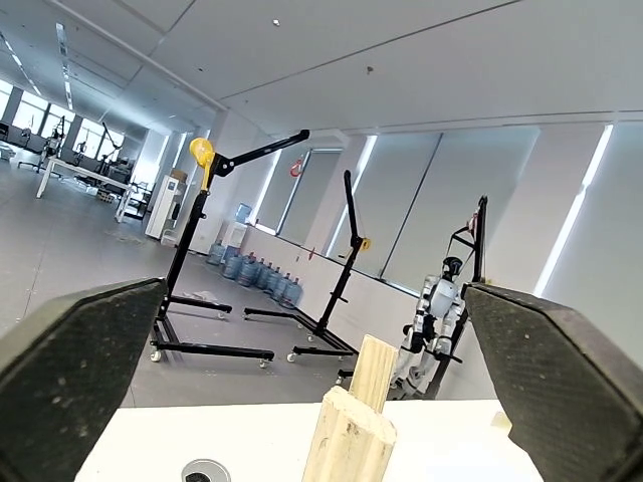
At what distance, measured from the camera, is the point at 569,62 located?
6.455ft

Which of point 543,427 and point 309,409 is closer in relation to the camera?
point 543,427

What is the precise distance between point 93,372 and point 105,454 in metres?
0.373

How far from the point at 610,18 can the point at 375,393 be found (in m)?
2.462

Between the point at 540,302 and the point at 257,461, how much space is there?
0.450 meters

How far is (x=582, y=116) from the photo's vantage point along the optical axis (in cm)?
231.5

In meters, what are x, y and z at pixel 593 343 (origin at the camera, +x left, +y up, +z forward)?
(-0.049, -0.015, 0.055)

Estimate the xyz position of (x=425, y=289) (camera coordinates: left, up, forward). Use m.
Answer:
(-0.733, -0.188, 2.143)

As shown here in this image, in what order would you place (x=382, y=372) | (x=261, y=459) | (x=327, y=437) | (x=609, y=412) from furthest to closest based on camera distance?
(x=261, y=459) > (x=382, y=372) > (x=327, y=437) > (x=609, y=412)

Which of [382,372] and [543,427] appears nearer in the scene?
[543,427]

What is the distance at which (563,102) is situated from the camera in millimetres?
2290

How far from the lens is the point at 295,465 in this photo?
16.99 inches

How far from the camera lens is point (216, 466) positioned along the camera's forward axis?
375 mm

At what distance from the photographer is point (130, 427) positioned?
378 mm

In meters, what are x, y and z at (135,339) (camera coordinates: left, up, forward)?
(0.048, -0.020, 0.079)

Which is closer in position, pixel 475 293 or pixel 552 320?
pixel 552 320

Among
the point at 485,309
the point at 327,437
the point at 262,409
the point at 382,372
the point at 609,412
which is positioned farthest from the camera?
the point at 262,409

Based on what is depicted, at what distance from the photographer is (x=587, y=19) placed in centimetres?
166.0

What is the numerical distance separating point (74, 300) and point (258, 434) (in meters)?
0.474

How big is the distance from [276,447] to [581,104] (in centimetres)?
302.0

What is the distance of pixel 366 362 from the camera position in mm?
316

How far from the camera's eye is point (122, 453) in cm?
33.9

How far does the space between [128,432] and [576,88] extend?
9.940ft
